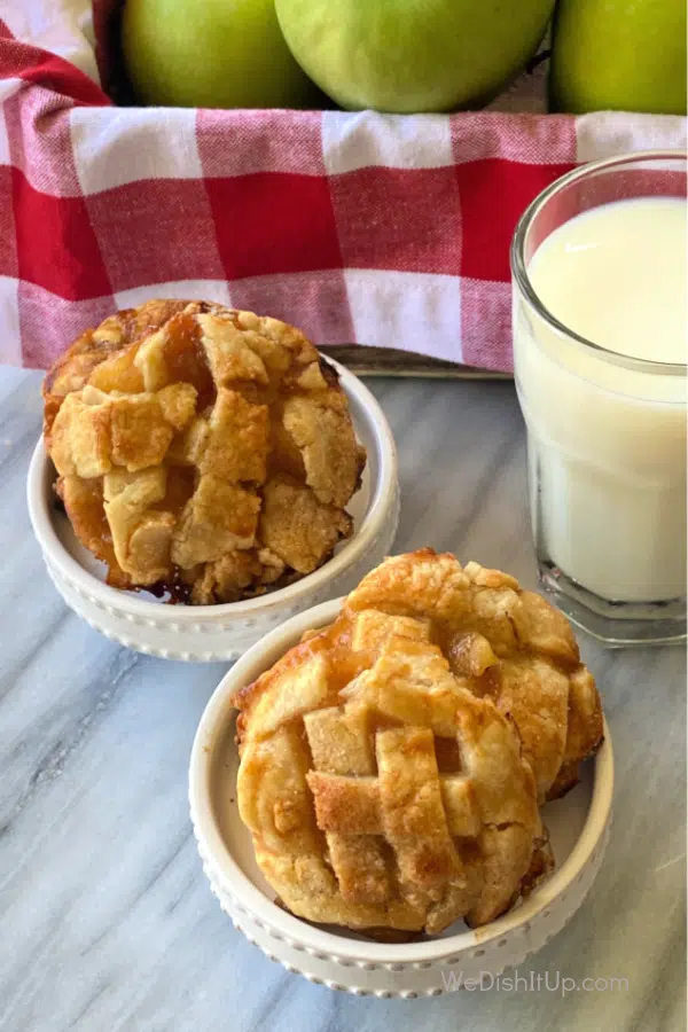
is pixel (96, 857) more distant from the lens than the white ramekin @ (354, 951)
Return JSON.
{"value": true}
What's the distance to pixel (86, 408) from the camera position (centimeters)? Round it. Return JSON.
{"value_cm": 48}
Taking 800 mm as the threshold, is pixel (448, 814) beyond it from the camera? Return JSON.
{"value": false}
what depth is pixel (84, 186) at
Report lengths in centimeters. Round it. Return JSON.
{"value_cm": 56}
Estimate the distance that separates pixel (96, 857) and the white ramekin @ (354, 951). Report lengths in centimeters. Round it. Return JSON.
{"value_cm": 11}
